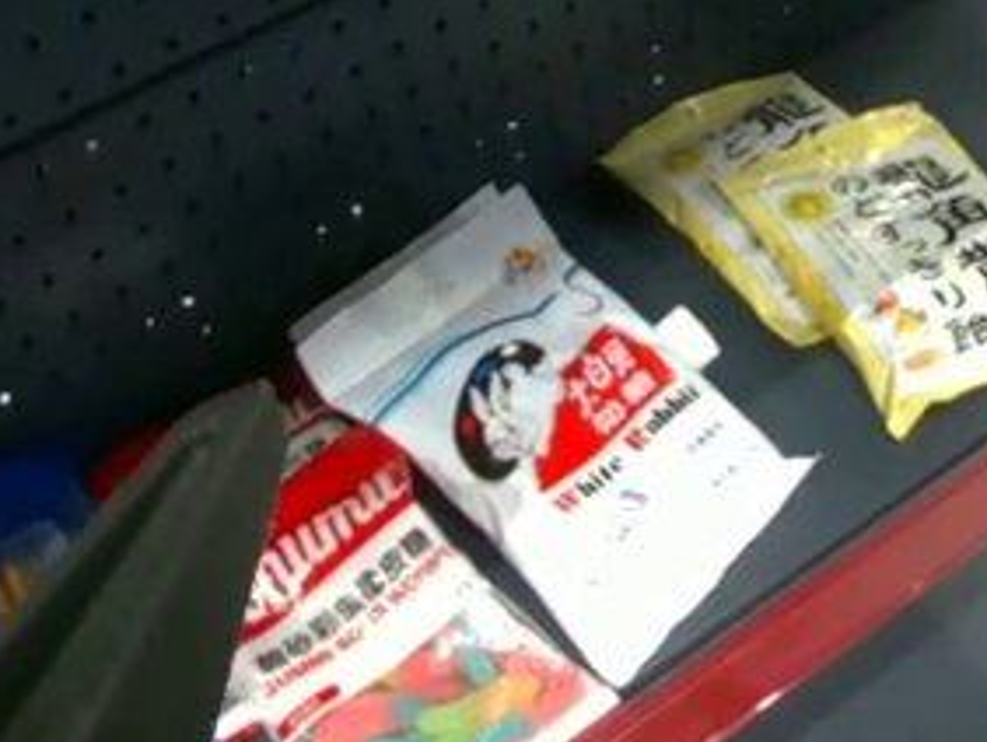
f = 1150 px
The real width of the white candy bag at (x=477, y=351) is roughly 12.3 cm.
